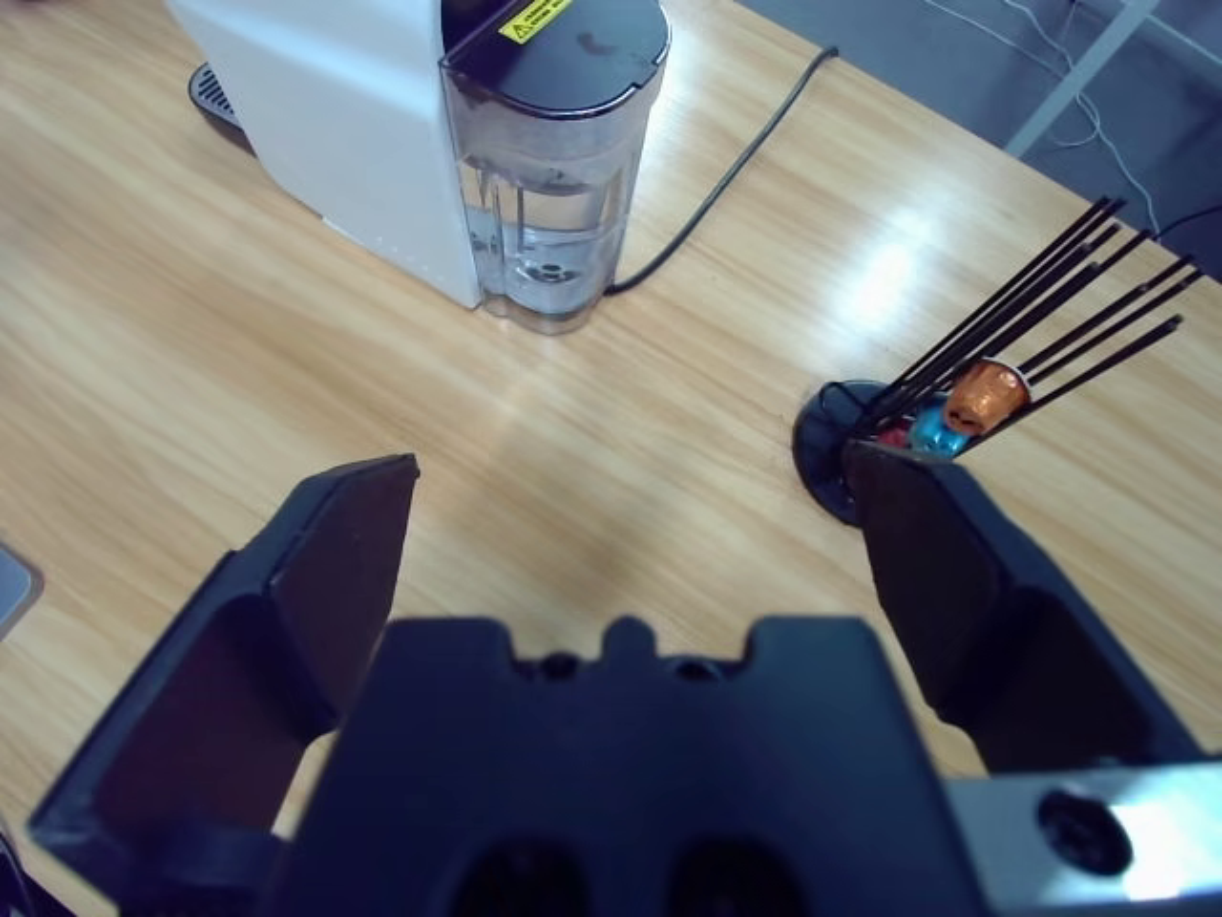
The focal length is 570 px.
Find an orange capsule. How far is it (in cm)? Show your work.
Location: (990, 390)
Opposite edges: (965, 375), (1002, 421)
Size in the image = √((1002 - 965)² + (421 - 375)²) = 59 px
Physical size ≈ 2.7 cm
Depth = focal length · physical size / size in the image = 570 · 2.7 / 59 = 26.1 cm
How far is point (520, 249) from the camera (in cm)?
31.9
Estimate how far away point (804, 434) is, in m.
0.387
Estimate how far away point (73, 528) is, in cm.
31.1
